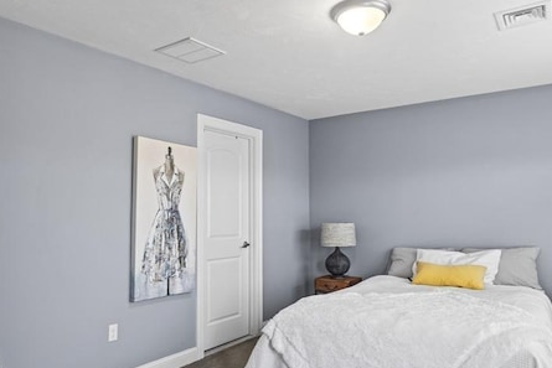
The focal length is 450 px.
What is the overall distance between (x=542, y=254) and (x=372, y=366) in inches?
92.2

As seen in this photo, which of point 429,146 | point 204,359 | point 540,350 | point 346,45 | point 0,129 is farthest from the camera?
point 429,146

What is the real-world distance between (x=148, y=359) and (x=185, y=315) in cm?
46

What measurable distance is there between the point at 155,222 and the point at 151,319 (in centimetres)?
73

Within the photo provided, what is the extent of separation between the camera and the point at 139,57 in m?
3.25

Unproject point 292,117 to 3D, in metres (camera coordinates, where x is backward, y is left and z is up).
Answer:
(-5.09, -0.18, 0.74)

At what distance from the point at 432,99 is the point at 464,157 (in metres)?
0.65

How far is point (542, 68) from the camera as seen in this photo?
3550 millimetres

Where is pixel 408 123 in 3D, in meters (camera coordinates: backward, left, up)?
(-4.72, -1.37, 0.62)

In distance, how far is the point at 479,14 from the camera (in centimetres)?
259

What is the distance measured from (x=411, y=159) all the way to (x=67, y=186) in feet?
10.8

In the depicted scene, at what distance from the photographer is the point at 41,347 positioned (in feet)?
8.69

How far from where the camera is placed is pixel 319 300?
301 centimetres

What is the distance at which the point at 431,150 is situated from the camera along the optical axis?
4572 mm

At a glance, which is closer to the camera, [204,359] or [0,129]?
[0,129]

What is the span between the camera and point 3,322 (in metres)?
2.48

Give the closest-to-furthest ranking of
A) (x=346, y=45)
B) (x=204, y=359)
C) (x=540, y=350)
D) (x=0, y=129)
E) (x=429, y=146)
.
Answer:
1. (x=540, y=350)
2. (x=0, y=129)
3. (x=346, y=45)
4. (x=204, y=359)
5. (x=429, y=146)

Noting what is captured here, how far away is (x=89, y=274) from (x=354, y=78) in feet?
8.26

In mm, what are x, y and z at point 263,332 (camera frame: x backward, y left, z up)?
(-2884, 81, -975)

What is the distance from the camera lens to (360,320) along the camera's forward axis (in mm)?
2612

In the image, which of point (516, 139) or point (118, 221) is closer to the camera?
point (118, 221)

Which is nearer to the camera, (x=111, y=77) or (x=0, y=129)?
(x=0, y=129)

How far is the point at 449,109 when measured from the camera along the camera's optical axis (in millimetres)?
4495
